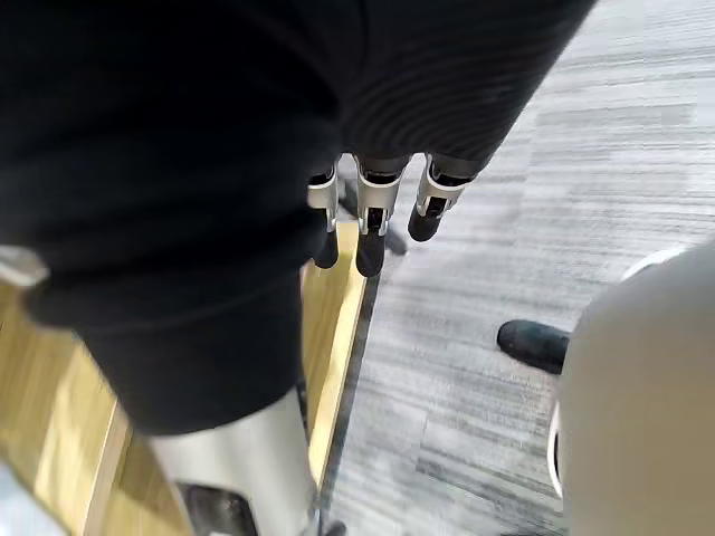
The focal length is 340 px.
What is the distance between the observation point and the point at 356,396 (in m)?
0.634

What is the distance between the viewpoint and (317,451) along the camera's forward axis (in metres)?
0.545

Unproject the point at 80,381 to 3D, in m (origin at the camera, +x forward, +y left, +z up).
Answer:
(0.273, 0.217, -0.083)

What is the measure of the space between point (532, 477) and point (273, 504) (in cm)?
56.8

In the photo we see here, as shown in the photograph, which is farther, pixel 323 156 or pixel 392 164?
pixel 392 164

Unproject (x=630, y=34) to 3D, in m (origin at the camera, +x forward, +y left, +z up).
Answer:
(0.538, -0.462, 0.402)

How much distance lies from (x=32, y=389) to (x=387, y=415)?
0.486 meters

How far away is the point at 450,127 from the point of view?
0.067 metres

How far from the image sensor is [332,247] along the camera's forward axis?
0.513 feet

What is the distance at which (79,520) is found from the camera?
0.799 feet

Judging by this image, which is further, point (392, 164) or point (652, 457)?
point (652, 457)

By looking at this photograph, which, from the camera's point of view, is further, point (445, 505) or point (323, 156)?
point (445, 505)

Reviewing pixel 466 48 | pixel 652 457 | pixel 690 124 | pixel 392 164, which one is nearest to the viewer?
pixel 466 48

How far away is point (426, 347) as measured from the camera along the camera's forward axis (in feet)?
1.944

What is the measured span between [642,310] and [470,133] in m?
0.148

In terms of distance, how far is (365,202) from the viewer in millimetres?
136

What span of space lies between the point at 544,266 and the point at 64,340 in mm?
611

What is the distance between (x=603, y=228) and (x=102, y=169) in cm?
62.6

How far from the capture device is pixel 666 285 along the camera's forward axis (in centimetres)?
15.1

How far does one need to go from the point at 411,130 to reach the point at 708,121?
0.676 m

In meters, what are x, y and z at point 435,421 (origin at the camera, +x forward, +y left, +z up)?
(0.563, -0.145, -0.237)

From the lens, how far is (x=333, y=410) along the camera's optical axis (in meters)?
0.549

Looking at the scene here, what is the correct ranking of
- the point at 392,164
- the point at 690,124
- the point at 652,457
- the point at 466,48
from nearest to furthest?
the point at 466,48
the point at 392,164
the point at 652,457
the point at 690,124
